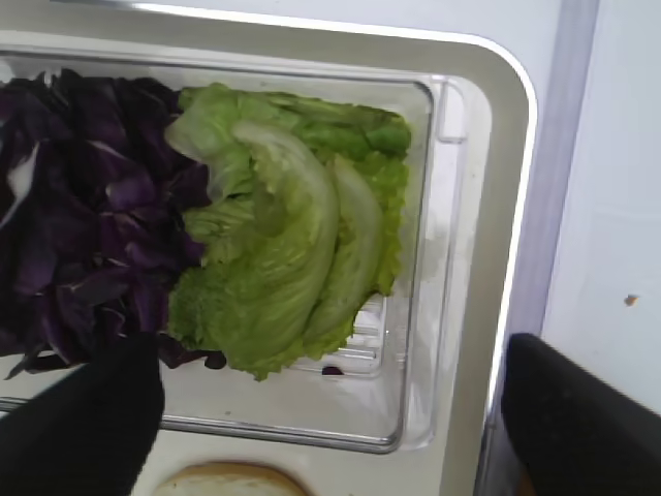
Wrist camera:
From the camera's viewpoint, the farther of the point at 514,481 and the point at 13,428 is the point at 514,481.
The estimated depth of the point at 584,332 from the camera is 227 mm.
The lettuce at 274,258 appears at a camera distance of 194 mm.
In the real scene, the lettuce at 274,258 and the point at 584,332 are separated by 143 mm, point to point.
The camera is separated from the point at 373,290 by 212 mm.
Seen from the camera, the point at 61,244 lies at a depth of 209 mm.
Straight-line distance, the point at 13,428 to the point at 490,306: 176 mm.
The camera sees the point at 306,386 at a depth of 236 mm.
